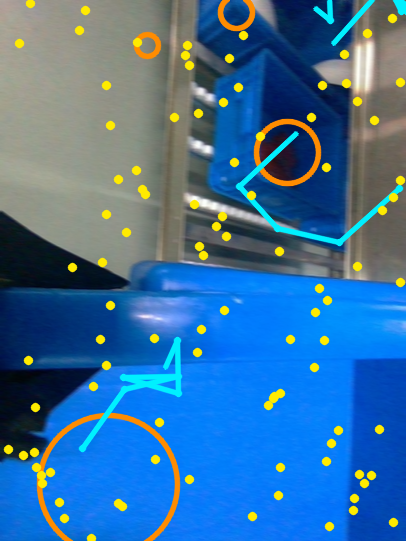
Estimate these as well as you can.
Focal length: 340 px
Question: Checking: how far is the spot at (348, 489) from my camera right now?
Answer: About 27.4 cm

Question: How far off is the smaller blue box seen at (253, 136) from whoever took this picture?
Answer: About 81.9 cm

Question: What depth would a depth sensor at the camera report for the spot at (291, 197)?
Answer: About 93.6 cm

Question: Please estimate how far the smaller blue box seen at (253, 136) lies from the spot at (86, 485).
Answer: About 79.3 cm

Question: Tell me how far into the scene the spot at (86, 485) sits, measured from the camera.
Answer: About 21.8 cm

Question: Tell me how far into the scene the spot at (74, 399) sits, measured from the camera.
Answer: About 20.9 cm

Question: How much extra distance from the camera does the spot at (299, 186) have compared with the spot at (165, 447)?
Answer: About 91.7 cm

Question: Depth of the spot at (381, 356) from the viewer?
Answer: About 8.4 cm

